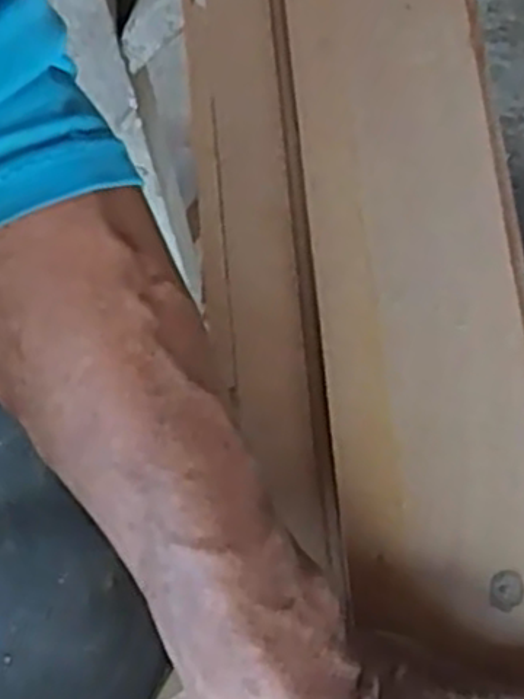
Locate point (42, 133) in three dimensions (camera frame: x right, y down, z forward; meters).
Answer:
(-0.066, -0.065, 0.299)

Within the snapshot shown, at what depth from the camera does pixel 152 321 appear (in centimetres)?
30.7

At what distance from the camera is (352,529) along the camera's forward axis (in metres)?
0.367

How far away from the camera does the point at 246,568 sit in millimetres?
294

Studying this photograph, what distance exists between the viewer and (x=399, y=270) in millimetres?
409

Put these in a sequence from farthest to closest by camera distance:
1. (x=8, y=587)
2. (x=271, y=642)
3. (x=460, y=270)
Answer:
(x=460, y=270), (x=8, y=587), (x=271, y=642)

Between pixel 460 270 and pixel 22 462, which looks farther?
pixel 460 270

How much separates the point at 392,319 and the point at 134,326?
0.133 m

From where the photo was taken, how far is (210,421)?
0.304m

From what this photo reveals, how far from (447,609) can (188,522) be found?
12.3cm

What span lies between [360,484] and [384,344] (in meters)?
0.060

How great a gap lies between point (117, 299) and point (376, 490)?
0.440 feet

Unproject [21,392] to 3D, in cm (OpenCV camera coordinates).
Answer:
(-7.6, 1.4, 31.0)

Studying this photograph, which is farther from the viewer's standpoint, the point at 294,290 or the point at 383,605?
the point at 294,290

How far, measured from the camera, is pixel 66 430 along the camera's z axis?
0.303 metres

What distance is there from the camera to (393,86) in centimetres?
44.0

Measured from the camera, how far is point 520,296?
401 millimetres

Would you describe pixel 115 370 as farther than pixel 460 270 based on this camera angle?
No

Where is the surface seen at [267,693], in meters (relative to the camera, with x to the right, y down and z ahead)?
(0.002, 0.106, 0.287)

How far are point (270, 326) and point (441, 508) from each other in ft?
0.354

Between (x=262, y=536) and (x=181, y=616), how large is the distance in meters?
0.036

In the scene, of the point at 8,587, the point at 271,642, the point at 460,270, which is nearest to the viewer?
the point at 271,642

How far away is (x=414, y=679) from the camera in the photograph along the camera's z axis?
0.317 m
